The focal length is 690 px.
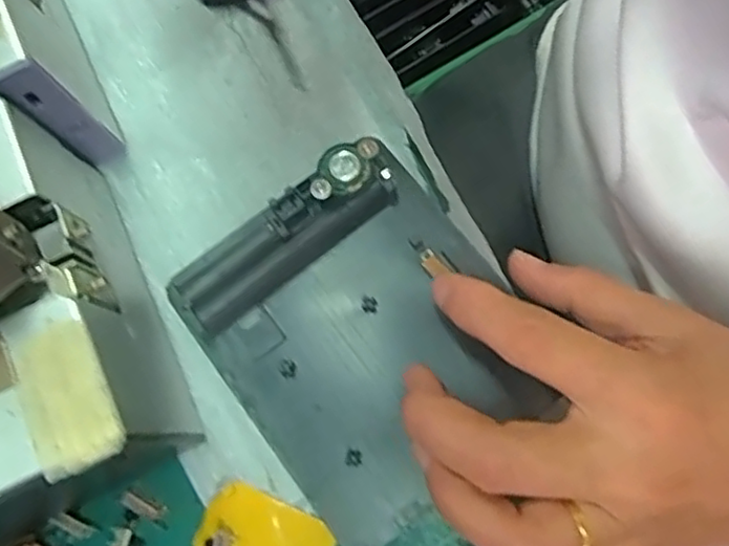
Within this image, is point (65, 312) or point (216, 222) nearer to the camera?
point (65, 312)

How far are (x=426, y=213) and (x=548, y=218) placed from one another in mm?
138

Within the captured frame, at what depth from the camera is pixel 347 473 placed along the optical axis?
26.4 cm

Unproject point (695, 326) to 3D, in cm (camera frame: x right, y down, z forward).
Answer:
(11.3, 1.8, 23.5)

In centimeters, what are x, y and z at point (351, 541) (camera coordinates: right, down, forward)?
(-0.5, 9.9, 25.8)

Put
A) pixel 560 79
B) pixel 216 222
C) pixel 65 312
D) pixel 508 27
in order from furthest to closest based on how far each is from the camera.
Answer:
pixel 508 27
pixel 560 79
pixel 216 222
pixel 65 312

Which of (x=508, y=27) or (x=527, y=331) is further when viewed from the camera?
(x=508, y=27)

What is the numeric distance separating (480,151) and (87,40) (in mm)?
247

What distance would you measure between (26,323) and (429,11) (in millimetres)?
495

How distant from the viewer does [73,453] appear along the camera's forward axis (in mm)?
199

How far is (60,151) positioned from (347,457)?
0.532 ft

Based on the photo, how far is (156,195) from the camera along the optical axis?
0.294 metres

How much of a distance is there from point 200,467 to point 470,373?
0.110 meters

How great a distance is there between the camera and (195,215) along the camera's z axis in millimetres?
293

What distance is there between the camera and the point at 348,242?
288mm

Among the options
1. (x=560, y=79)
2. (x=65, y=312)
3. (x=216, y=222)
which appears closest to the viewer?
(x=65, y=312)

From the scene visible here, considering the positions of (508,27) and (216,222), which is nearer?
(216,222)

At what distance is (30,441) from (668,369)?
0.189m

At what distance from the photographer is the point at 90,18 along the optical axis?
320mm

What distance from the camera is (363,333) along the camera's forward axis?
0.915 ft

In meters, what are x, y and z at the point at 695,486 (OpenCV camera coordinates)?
(0.101, 0.065, 0.212)

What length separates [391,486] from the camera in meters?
0.261

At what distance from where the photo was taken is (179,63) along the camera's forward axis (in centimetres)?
31.2
